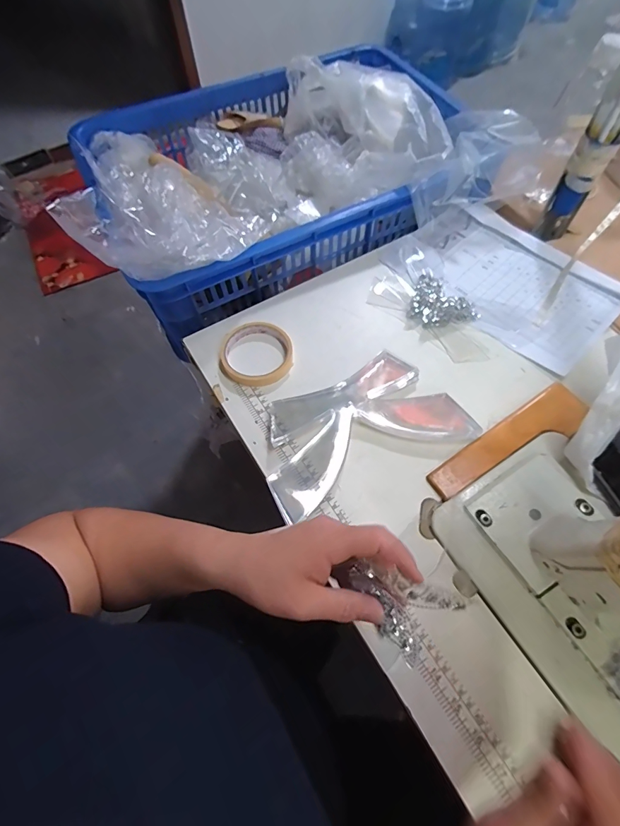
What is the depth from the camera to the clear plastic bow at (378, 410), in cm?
45.0
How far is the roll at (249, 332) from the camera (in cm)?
49.7
